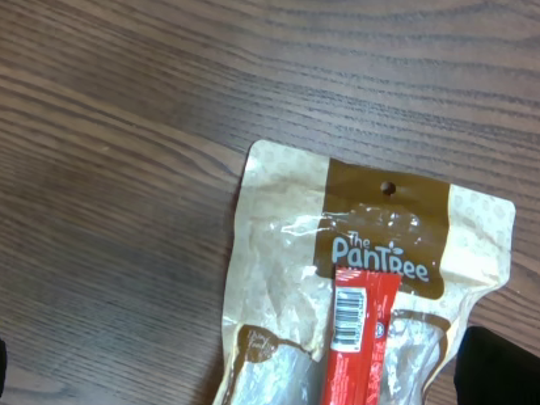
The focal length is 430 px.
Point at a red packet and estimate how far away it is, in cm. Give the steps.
Location: (363, 289)
Edges: (330, 350), (382, 357)
Size in pixels = sqrt((382 - 330)^2 + (357 - 350)^2) = 52 px
True size ≈ 2.7 cm
Distance from the camera = focal length * true size / size in pixels = 430 * 2.7 / 52 = 22.3 cm
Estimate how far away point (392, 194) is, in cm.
22.9
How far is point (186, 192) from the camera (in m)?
0.235
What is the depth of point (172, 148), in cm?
23.2
